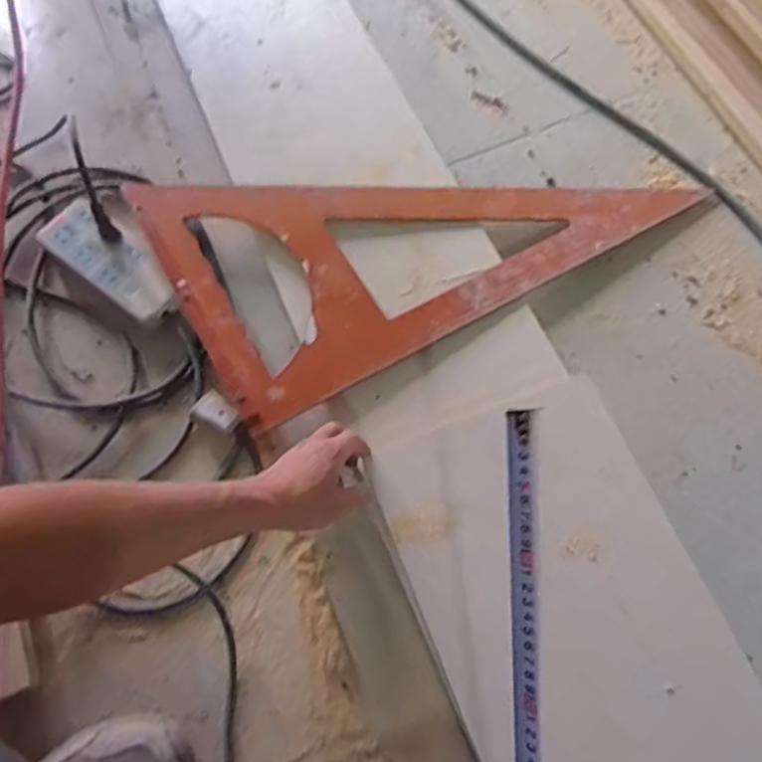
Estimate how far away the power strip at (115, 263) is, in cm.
74.0
